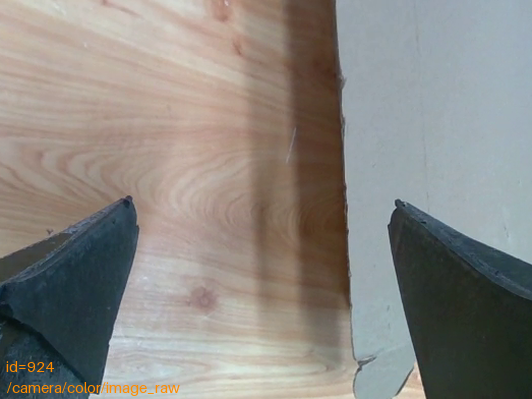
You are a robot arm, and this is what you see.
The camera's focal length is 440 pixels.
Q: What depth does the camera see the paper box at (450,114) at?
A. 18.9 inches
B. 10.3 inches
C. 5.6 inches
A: B
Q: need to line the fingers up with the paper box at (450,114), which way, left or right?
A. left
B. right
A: B
